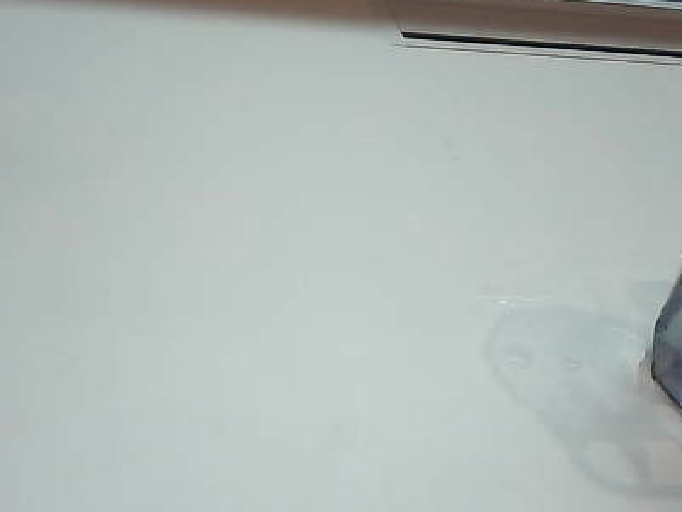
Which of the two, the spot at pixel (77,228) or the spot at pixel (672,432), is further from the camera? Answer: spot at pixel (77,228)
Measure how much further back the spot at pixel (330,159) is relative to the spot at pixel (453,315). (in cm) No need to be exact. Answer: 11
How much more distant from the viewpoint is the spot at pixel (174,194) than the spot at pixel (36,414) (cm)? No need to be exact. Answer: 13
